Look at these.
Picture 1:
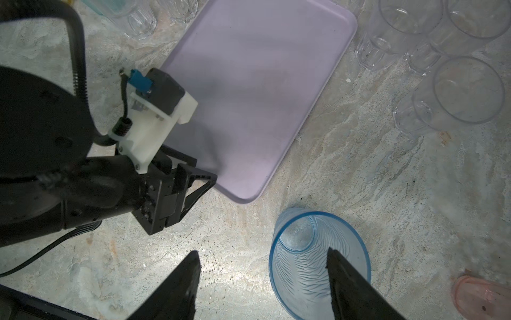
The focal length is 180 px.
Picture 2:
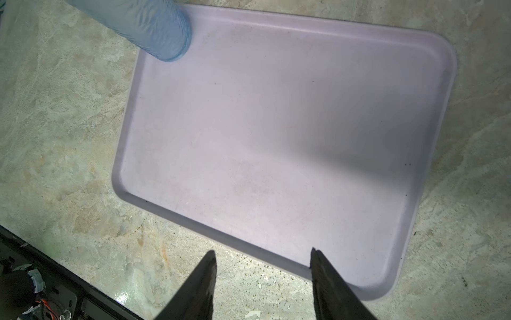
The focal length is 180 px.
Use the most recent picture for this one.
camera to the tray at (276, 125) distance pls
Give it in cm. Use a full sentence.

The z-distance from the camera to the tray at (276, 125) is 22 centimetres.

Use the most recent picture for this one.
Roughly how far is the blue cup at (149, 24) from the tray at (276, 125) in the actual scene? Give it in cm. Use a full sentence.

The distance separating the blue cup at (149, 24) and the tray at (276, 125) is roughly 17 centimetres.

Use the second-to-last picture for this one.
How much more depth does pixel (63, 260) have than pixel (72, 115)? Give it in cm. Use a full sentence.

The front-to-back separation from pixel (72, 115) back to pixel (63, 260) is 19 centimetres.

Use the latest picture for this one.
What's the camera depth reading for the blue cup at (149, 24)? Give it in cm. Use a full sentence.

In camera coordinates, the blue cup at (149, 24) has a depth of 19 centimetres.

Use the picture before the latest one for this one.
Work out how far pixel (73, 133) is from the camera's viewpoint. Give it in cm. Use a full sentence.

The range from the camera to pixel (73, 133) is 10 centimetres.

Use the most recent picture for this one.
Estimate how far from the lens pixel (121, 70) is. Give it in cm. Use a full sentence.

The depth at pixel (121, 70) is 28 centimetres.

